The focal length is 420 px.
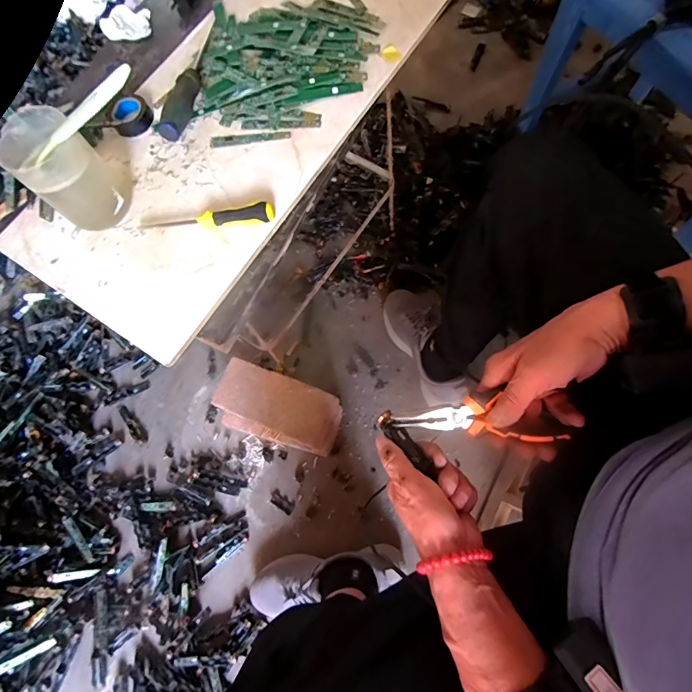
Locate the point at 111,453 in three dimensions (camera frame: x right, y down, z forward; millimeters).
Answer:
(-472, 217, 837)

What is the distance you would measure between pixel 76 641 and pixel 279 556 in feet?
1.22

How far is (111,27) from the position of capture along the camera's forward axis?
22.81 inches

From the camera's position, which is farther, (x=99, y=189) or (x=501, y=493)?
(x=501, y=493)

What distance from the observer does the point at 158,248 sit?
0.46 m

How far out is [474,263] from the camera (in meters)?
0.51

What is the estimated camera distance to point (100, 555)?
0.76m

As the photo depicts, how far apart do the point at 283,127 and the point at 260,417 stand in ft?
1.53

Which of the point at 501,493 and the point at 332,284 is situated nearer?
the point at 501,493

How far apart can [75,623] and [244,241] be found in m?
0.74

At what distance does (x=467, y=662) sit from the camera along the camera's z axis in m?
0.28

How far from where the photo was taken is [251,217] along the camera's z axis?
442 mm

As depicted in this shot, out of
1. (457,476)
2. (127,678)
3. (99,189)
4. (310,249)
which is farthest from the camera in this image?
(310,249)

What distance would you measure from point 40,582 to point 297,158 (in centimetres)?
82.8

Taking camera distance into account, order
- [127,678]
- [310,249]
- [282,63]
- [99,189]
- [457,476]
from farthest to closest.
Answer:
[310,249], [127,678], [282,63], [99,189], [457,476]

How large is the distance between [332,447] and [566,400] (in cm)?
49.4

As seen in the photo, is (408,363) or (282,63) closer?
(282,63)

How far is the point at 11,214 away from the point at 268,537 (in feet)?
2.06

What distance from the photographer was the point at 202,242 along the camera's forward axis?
45.2cm

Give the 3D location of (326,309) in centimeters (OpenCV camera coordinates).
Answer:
(-4.1, -7.9, 89.5)

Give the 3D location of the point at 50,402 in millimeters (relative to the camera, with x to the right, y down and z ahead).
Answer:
(-603, 116, 847)

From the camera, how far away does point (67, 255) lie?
0.47 m

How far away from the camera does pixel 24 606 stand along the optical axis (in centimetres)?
70.0
